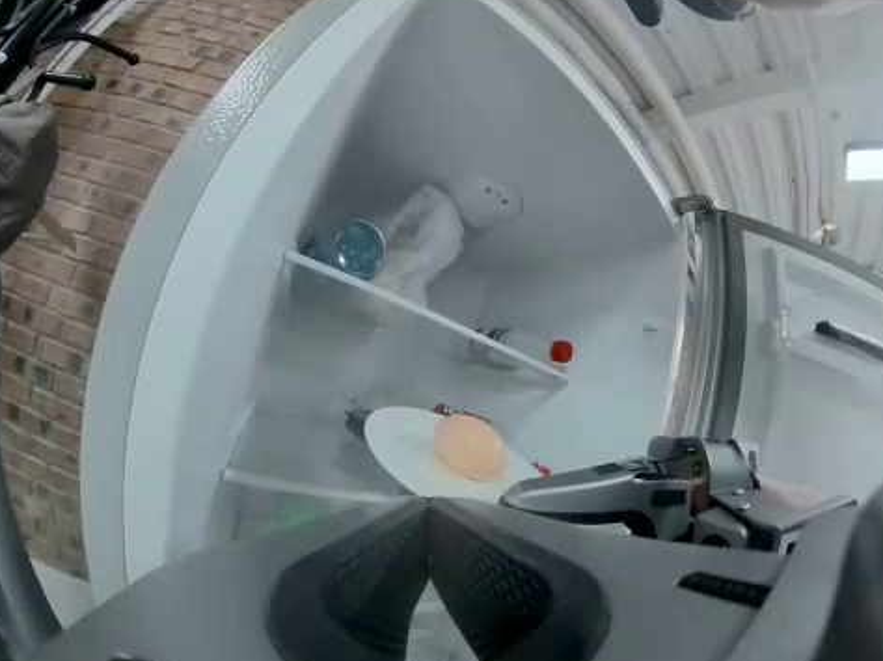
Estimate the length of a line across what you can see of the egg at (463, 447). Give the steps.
Physical size: about 4.9 cm
Edges: (433, 447), (503, 447)
Apparent size = 503 - 433 = 70 px
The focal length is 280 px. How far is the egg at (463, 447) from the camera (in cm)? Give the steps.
Depth = focal length * physical size / apparent size = 280 * 4.9 / 70 = 19.6 cm
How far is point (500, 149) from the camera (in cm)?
27.8
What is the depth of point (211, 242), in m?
0.081
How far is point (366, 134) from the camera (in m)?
0.298
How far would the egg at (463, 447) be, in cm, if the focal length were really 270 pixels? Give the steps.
Depth = focal length * physical size / apparent size = 270 * 4.9 / 70 = 18.9 cm
